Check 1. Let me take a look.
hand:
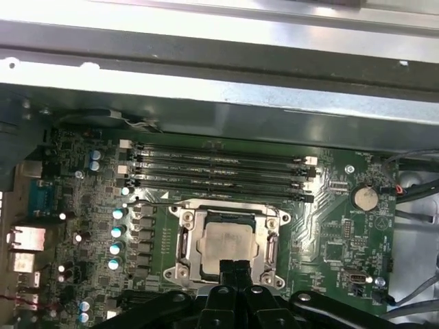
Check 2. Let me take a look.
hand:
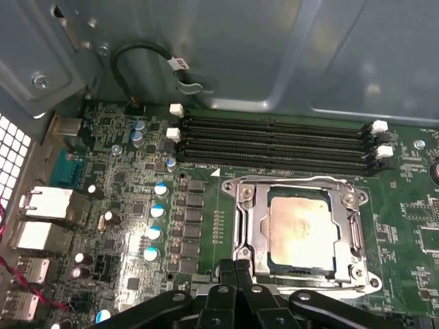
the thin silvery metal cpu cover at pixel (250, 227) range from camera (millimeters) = 173
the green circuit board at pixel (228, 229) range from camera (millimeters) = 176
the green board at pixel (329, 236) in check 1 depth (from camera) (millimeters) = 232
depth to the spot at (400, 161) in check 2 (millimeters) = 202
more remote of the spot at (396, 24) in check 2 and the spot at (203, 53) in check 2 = spot at (203, 53) in check 2
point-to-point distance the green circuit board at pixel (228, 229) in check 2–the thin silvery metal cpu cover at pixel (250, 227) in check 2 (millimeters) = 14
